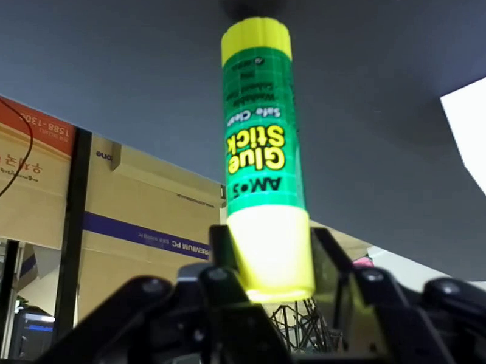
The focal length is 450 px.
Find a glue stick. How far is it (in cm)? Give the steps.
Position in the image: (261, 126)
Opposite edges: (226, 164), (300, 156)
Span in the image = sqrt((300 - 226)**2 + (164 - 156)**2) = 74 px
Actual span ~ 2.8 cm
Distance from the camera = focal length * actual span / span in the image = 450 * 2.8 / 74 = 17.0 cm
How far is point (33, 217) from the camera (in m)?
1.204
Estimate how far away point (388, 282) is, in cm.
12.5
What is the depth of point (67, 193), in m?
1.290
